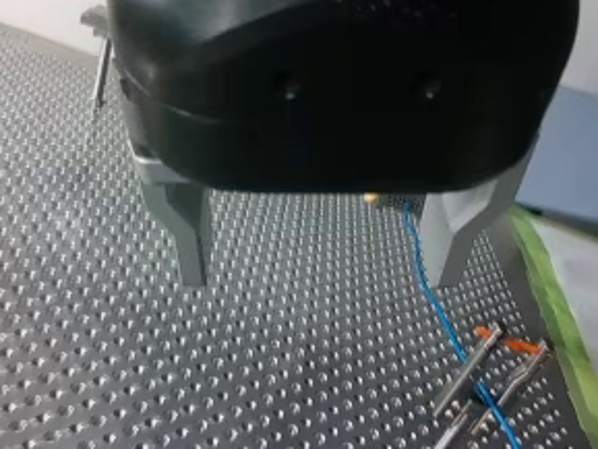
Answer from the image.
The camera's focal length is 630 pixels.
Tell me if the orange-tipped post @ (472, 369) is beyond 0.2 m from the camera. yes
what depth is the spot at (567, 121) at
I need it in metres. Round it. 1.23
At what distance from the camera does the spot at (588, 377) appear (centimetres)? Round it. 61
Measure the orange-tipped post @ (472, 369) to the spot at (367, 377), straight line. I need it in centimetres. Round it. 20
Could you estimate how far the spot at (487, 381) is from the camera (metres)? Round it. 0.54
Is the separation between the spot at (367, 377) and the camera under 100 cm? yes
